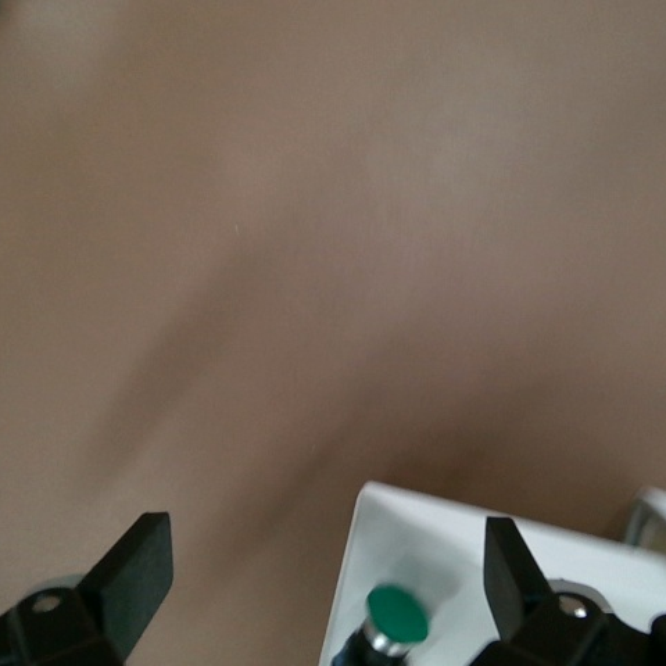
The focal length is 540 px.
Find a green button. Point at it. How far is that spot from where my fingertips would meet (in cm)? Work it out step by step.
Where the fingertips would meet: pixel (333, 530), depth ≈ 16.4 cm
Green button: pixel (397, 613), depth ≈ 29.1 cm
Ahead = object depth - fingertip depth = 29.1 - 16.4 = 12.7 cm
Right of the fingertips ≈ 2.7 cm
Down from the fingertips ≈ 9.3 cm
Straight-line distance = √(ahead² + right² + down²) = √(12.7² + 2.7² + 9.3²) = 16.0 cm
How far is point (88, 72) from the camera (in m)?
0.383
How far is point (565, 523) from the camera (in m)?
0.377
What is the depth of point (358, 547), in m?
0.308
